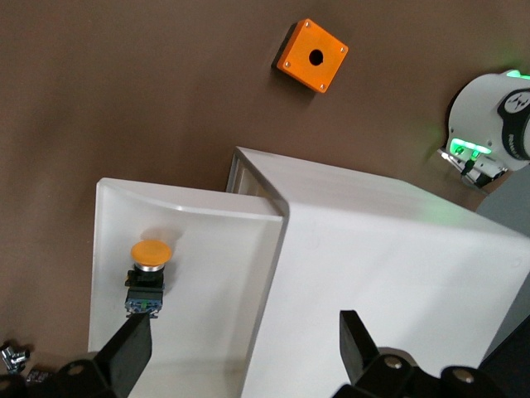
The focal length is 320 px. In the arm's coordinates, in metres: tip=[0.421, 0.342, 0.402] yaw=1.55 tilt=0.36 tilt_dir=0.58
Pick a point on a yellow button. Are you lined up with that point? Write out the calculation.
Yellow button: at (150, 253)
Where the gripper would land: (220, 208)
Error right in the image ~ -0.071 m
Error up in the image ~ -0.055 m
Image right, in the arm's axes = (cos(yaw), sin(yaw)) = (cos(1.55), sin(1.55)) = (0.021, 1.000)
Image up, in the arm's axes = (-sin(yaw), cos(yaw)) = (-1.000, 0.021)
Move = error right * image right + error up * image up = -0.071 * (0.021, 1.000) + (-0.055) * (-1.000, 0.021) = (0.054, -0.072) m
Target = tip + move = (0.421, 0.342) + (0.054, -0.072) = (0.475, 0.270) m
Distance to move = sqrt(0.054**2 + (-0.072)**2) = 0.090 m
Lined up (within 0.02 m)? 0.090 >= 0.02, so no
